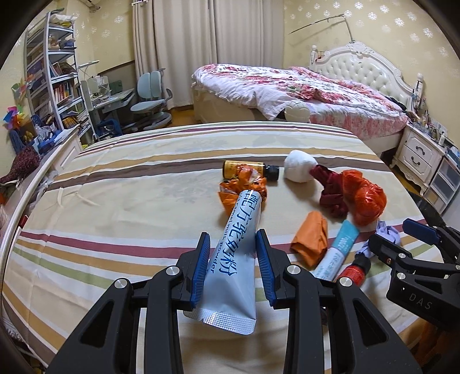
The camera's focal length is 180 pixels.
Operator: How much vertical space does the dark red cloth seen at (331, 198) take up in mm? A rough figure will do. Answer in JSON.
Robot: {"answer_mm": 37}
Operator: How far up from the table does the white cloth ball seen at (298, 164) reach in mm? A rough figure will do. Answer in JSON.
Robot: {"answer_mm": 38}
